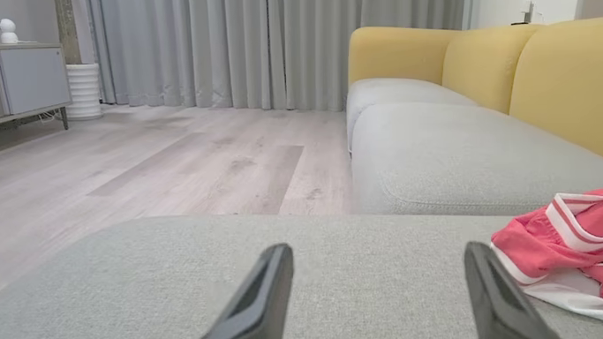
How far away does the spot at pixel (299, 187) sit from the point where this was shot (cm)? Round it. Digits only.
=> 180
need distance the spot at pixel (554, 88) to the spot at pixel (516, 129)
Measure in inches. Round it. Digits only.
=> 12
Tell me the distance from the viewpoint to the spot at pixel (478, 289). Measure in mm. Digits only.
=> 91
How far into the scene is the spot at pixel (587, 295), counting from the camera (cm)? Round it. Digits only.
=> 28
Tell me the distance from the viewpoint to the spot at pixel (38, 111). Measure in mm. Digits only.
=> 2671
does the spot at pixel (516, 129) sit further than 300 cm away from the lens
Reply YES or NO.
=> NO
